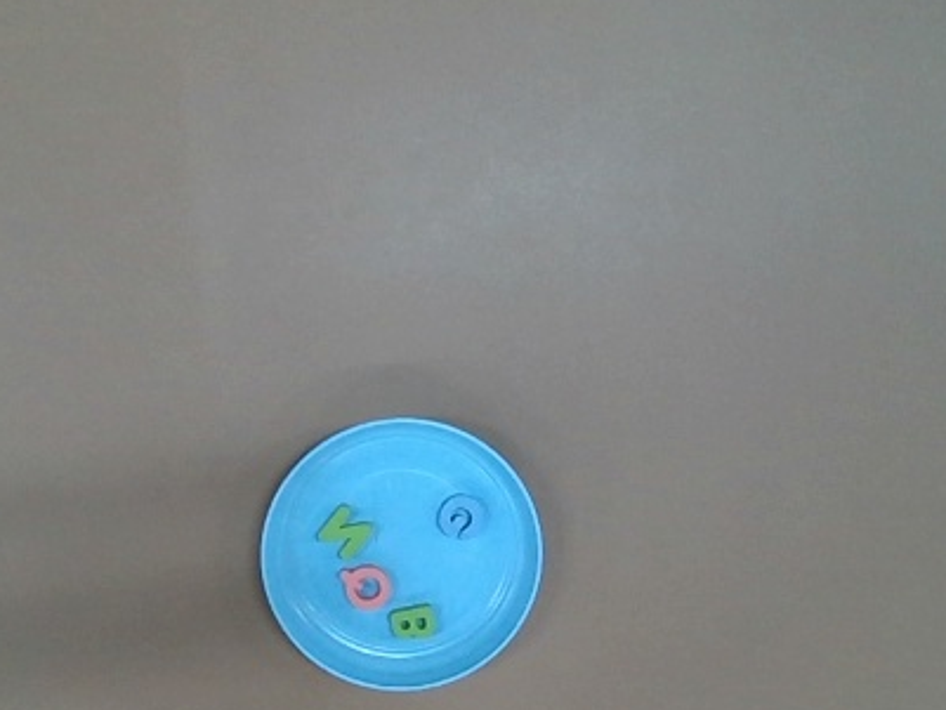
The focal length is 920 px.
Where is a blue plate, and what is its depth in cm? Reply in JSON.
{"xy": [399, 536], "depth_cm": 66.5}
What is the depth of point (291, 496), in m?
0.646
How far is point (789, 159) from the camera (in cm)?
63.3
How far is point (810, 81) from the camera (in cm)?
62.6
